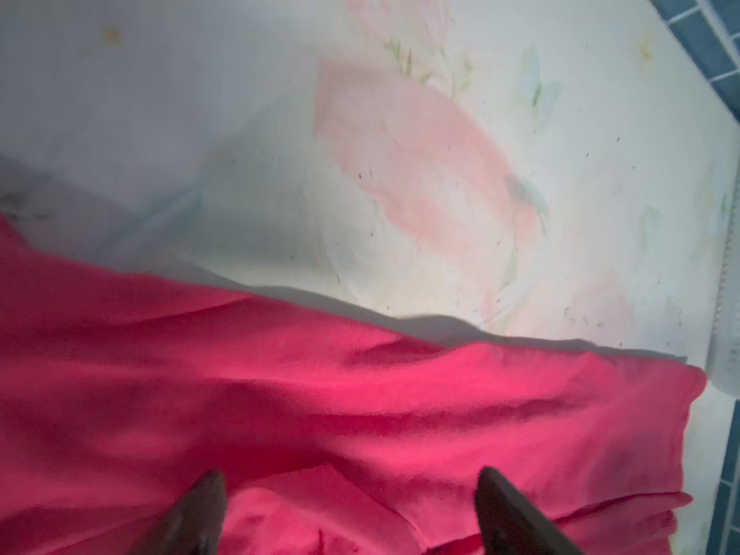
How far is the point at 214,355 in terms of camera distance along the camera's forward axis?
0.114 m

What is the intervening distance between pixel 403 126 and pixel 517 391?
0.573 ft

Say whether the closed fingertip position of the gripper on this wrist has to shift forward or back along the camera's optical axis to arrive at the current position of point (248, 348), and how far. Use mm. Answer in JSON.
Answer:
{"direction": "forward", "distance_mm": 29}

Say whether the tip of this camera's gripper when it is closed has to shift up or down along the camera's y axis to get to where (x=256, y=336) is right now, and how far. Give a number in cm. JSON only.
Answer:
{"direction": "up", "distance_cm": 3.5}

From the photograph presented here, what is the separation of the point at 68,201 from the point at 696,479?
2.492 ft

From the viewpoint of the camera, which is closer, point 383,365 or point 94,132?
point 94,132

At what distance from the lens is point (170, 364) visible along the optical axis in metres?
0.108

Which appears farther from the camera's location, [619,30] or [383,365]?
[619,30]

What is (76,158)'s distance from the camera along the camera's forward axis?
9.6 centimetres

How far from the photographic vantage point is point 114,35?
0.101 metres

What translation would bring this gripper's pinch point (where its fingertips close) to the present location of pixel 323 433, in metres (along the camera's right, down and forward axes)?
(-0.016, 0.013, 0.053)

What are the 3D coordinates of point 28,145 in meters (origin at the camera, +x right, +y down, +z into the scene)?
(-0.105, -0.038, 0.090)

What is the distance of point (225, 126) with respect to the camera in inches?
4.72

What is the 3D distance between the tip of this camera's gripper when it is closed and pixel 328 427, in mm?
57

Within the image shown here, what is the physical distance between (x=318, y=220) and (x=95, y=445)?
0.377ft

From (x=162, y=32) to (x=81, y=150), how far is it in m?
0.047

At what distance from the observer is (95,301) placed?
0.316 ft

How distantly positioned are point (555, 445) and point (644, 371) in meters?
0.140

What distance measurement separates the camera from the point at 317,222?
0.143 metres

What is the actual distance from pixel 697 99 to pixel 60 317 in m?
0.553

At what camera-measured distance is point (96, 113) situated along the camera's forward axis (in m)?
0.099

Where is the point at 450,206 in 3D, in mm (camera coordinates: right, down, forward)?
(45, -37, 187)

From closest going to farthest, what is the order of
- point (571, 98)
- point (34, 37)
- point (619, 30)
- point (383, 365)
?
point (34, 37), point (383, 365), point (571, 98), point (619, 30)

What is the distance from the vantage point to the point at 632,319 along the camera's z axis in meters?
0.334

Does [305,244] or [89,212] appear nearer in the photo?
[89,212]

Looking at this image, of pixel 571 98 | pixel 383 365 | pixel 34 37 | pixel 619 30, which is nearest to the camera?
pixel 34 37

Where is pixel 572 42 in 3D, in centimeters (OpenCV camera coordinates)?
(14.0, -15.3, 24.0)
